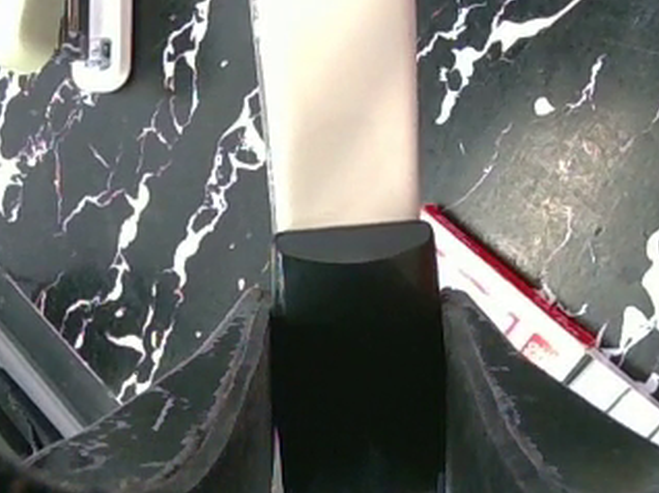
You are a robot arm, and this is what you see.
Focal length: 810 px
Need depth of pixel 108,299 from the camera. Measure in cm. 35.6
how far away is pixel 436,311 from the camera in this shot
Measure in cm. 13.3
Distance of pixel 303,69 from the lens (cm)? 13.1
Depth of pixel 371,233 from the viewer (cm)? 13.5
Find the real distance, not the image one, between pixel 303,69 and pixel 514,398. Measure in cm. 6.4
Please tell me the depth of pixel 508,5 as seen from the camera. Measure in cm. 25.1
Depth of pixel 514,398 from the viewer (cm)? 9.4
